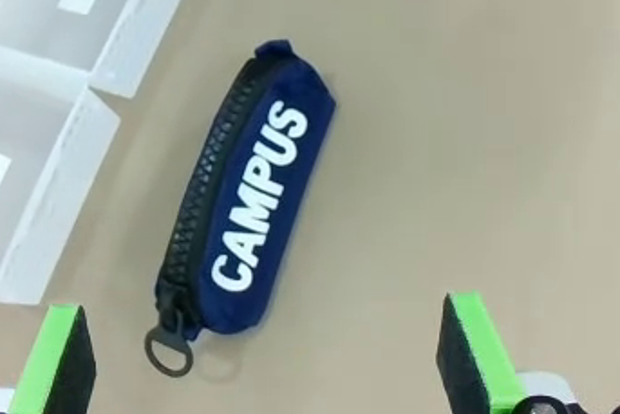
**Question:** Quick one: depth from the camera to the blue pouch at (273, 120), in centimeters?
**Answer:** 50.6 centimeters

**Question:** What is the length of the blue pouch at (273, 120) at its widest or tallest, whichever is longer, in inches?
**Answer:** 9.8 inches

